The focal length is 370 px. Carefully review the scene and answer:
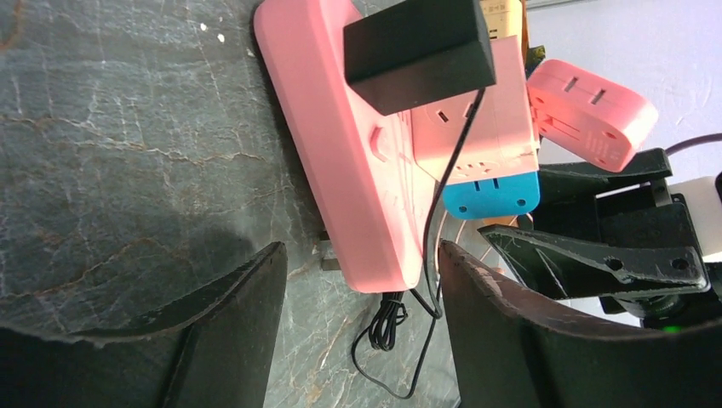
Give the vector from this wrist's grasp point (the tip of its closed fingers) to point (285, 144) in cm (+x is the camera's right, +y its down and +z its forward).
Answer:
(-3.4, -4.5, 1.4)

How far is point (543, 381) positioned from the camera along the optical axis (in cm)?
6.3

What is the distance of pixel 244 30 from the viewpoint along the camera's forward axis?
0.455 feet

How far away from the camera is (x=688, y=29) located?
2.151 ft

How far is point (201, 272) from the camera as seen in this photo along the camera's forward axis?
0.129 meters

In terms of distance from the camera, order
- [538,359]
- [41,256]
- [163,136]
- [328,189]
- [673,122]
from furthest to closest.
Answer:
1. [673,122]
2. [328,189]
3. [163,136]
4. [41,256]
5. [538,359]

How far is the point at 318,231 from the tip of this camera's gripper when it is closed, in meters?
0.046

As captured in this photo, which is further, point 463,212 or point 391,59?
point 463,212

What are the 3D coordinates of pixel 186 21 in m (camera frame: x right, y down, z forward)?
(-0.058, -0.059, 0.118)

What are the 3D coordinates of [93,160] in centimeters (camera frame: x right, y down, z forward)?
(-7.3, -1.2, 9.7)

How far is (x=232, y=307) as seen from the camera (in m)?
0.088

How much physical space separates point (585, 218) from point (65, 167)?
30.8 cm

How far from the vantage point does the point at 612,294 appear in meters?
0.243

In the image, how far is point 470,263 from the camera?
0.116 meters

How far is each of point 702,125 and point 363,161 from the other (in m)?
0.780

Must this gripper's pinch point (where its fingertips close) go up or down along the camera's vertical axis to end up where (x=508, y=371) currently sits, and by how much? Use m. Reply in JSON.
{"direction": "down", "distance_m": 0.017}

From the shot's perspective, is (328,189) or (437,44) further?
(328,189)

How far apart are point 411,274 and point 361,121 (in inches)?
2.88

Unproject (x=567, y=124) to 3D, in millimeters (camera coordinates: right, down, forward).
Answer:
(95, -38, 173)

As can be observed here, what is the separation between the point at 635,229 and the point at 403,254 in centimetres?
19.4

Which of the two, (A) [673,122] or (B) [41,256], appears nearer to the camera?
(B) [41,256]

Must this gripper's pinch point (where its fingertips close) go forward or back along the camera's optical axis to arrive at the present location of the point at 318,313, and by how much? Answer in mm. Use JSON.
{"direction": "forward", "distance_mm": 43}

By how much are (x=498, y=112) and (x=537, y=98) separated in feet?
0.067

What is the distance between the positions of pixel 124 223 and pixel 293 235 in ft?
0.249

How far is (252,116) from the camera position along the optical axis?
14.5cm

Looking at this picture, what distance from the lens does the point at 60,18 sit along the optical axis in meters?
0.089

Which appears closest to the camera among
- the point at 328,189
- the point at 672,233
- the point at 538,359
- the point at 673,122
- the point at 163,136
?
the point at 538,359
